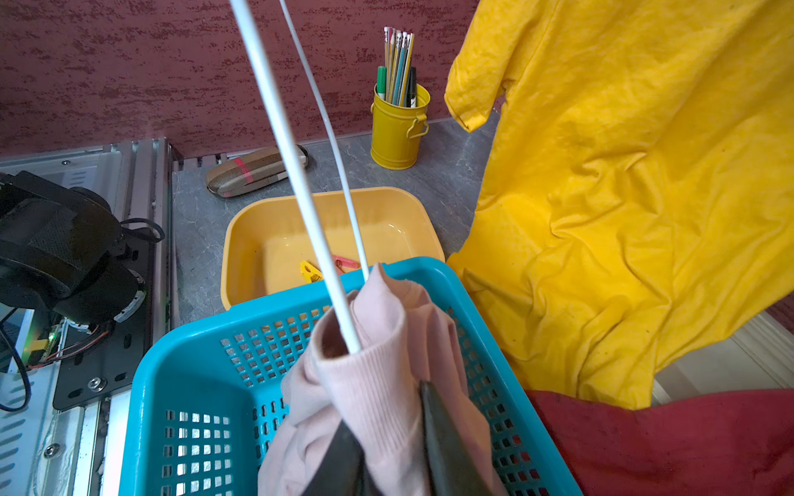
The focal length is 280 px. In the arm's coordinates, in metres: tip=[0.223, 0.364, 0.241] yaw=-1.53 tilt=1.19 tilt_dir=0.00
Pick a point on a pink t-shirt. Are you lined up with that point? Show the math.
Pink t-shirt: at (369, 386)
Spot straight below the gripper: (394, 401)
Gap right in the image ~ -0.009 m
Gap up in the image ~ -0.005 m (measured parallel to the ground, though from here the point appears above the landing spot)
Image right, in the arm's axes = (cos(yaw), sin(yaw)) = (cos(-1.53), sin(-1.53)) = (0.041, -0.999)
Image up, in the arm's axes = (-sin(yaw), cos(yaw)) = (0.999, 0.041)
Move = gap right * image right + gap up * image up = -0.009 * (0.041, -0.999) + (-0.005) * (0.999, 0.041) = (-0.005, 0.009) m
Target = tip + move = (0.223, 0.364) + (-0.005, 0.009) = (0.218, 0.373) m
Distance to move = sqrt((-0.005)**2 + 0.009**2) = 0.010 m
Lined up (within 0.02 m)? 0.010 < 0.02, so yes
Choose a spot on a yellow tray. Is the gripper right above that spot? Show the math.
Yellow tray: at (276, 215)
Spot straight below the gripper: (394, 401)
Gap right in the image ~ -0.143 m
Gap up in the image ~ 0.245 m
Image right, in the arm's axes = (cos(yaw), sin(yaw)) = (cos(-1.53), sin(-1.53)) = (0.041, -0.999)
Image up, in the arm's axes = (-sin(yaw), cos(yaw)) = (0.999, 0.041)
Move = gap right * image right + gap up * image up = -0.143 * (0.041, -0.999) + 0.245 * (0.999, 0.041) = (0.239, 0.153) m
Target = tip + move = (0.223, 0.364) + (0.239, 0.153) = (0.462, 0.517) m
Distance to move = sqrt(0.239**2 + 0.153**2) = 0.284 m
Lined up (within 0.02 m)? 0.284 >= 0.02, so no
